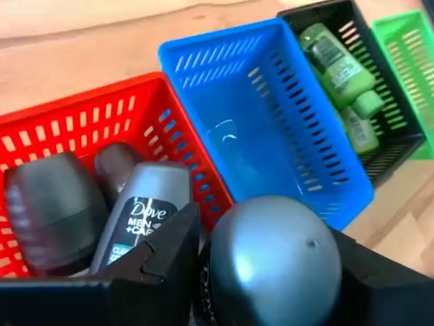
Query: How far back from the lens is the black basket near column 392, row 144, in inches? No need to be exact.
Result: 11 in.
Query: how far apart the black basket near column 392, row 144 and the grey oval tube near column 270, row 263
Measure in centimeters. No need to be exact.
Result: 28 cm.
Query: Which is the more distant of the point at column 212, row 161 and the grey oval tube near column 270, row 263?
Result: The point at column 212, row 161.
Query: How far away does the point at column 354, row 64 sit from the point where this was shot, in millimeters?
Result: 262 mm.
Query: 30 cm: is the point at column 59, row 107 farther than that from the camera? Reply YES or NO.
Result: NO.
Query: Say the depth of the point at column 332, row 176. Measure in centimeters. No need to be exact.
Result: 25 cm.
